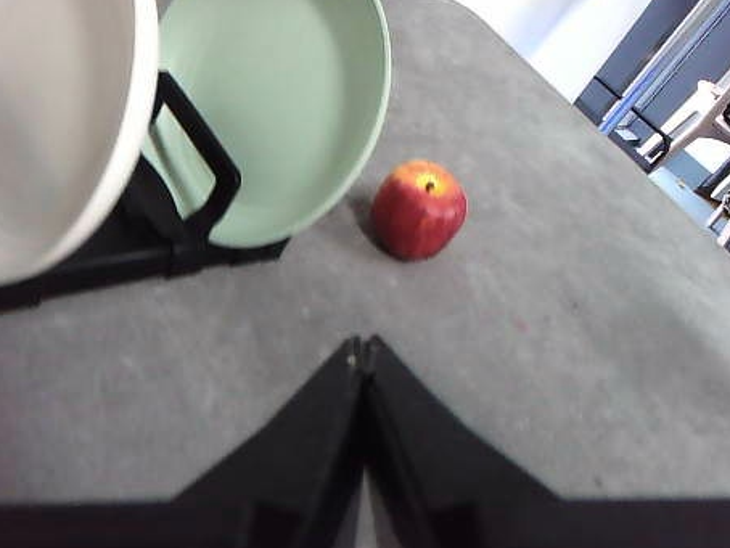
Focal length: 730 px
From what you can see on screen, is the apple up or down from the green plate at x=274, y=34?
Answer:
down
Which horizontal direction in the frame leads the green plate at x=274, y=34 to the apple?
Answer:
right
